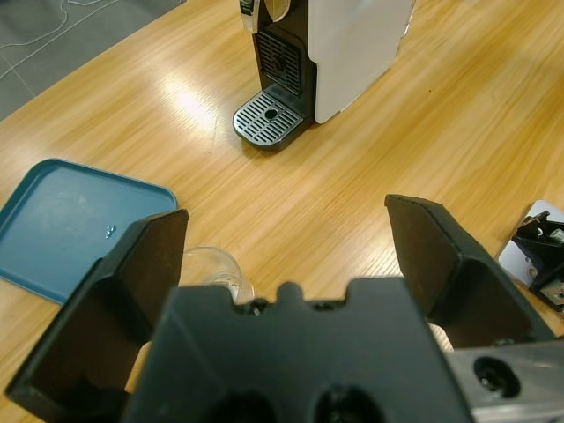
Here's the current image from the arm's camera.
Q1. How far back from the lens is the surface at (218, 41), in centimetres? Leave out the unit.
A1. 46.4

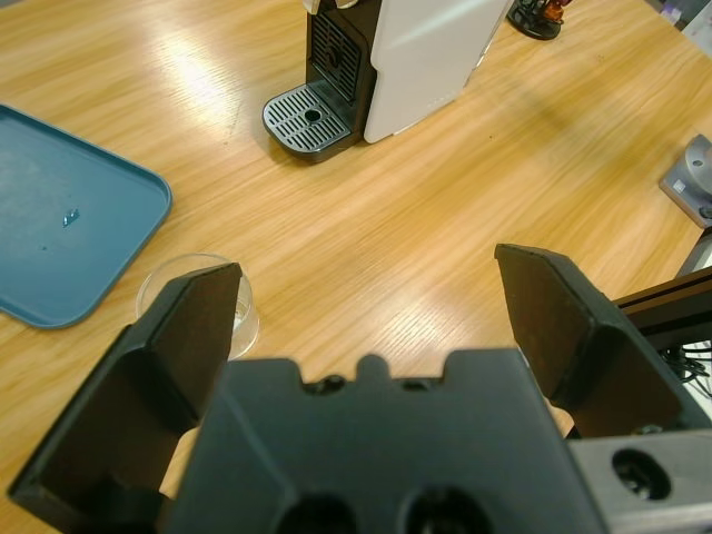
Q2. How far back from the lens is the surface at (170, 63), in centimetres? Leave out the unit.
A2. 38.9

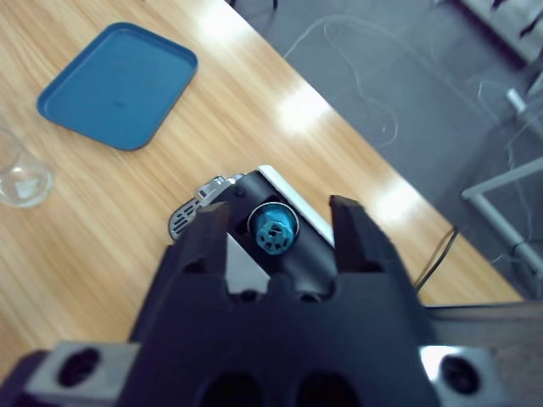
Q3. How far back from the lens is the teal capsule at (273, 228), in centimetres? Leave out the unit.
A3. 16.2

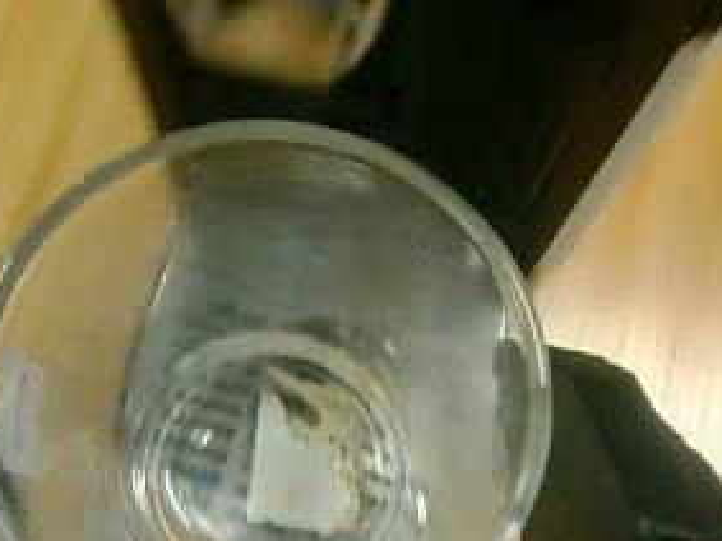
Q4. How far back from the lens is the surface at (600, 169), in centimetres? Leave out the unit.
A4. 14.1

